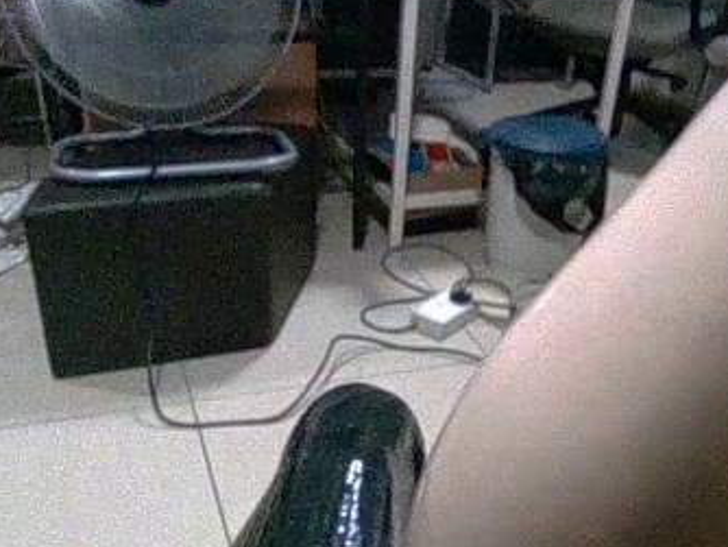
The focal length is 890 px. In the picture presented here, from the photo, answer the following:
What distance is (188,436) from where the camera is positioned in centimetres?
121.4

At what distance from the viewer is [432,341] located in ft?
4.736

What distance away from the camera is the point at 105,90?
1293 mm

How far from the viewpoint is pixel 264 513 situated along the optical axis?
0.069m

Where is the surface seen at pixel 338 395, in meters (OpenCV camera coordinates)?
(-0.003, 0.013, 0.093)

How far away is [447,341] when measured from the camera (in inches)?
56.88

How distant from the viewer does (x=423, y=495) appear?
0.063 m

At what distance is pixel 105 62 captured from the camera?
4.206 feet

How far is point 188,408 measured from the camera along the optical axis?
127.0 centimetres

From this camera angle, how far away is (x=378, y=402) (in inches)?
3.48
